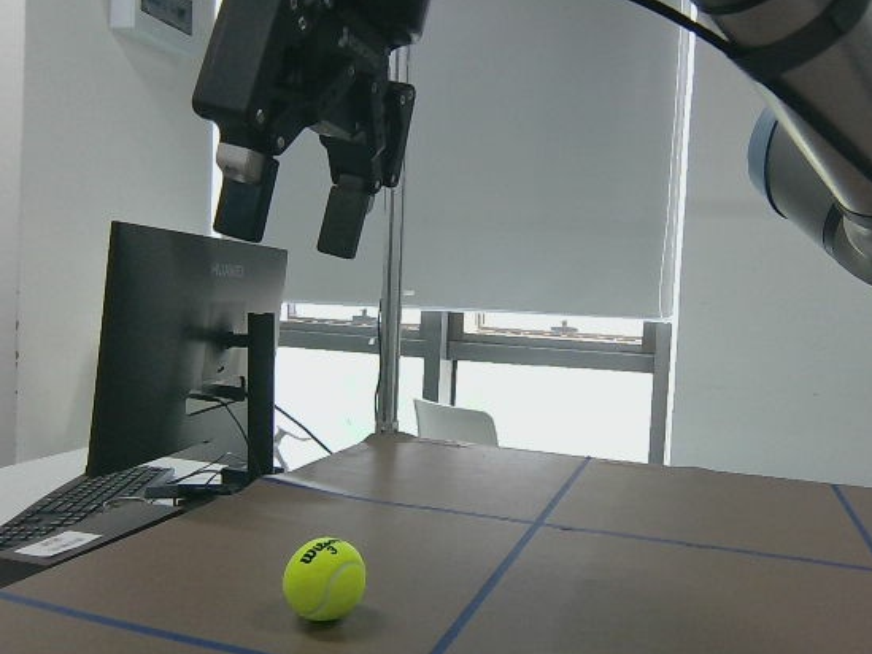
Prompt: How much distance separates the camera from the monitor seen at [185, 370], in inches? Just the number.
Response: 41.6

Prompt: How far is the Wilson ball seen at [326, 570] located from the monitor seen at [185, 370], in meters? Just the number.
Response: 0.567

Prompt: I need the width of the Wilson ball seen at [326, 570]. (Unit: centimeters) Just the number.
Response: 6.6

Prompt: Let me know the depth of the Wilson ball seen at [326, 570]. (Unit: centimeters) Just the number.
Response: 60.6

